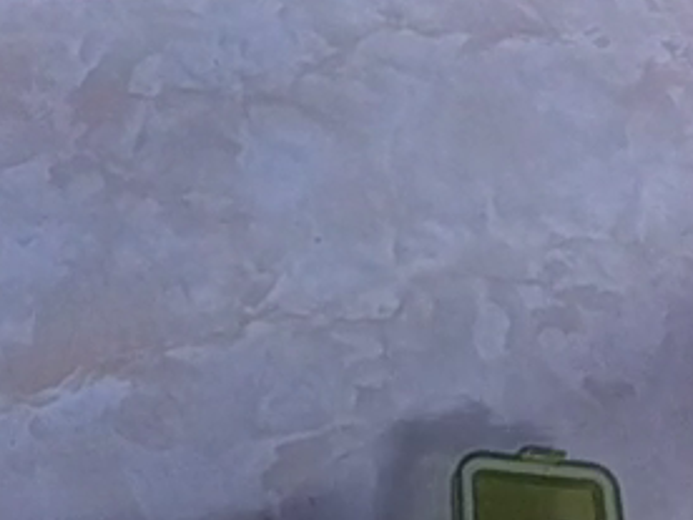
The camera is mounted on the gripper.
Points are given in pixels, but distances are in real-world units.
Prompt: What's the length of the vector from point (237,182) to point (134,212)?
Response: roughly 23 millimetres

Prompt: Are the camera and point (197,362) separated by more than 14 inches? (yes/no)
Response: no

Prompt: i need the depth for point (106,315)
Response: roughly 155 millimetres

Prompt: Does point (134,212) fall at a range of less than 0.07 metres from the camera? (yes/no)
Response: no

